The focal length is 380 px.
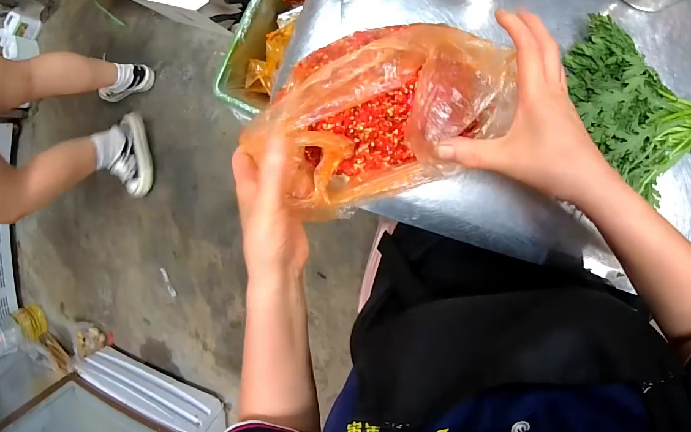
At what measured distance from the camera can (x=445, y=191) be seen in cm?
36.1

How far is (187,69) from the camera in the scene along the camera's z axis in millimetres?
1090

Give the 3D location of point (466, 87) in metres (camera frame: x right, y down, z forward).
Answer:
(0.085, -0.091, 0.246)

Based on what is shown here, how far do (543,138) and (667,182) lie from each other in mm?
243

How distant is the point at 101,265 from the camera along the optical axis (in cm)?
132.6

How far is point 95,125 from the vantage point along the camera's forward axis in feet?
5.07

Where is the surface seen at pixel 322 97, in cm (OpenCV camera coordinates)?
(-2.1, -10.0, 31.0)

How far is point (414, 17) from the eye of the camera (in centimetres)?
34.0

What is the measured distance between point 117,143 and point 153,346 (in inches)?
32.37

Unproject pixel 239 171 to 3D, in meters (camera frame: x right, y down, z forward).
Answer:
(-0.093, -0.038, 0.322)

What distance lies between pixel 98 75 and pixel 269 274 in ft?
3.12

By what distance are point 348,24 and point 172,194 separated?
1053 mm

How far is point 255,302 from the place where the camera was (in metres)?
0.30

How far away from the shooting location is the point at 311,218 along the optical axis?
33.9 cm

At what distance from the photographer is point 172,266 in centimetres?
124.0

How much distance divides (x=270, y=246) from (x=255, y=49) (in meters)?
0.51

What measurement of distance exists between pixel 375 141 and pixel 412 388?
0.716 feet

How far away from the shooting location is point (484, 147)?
24.0 cm
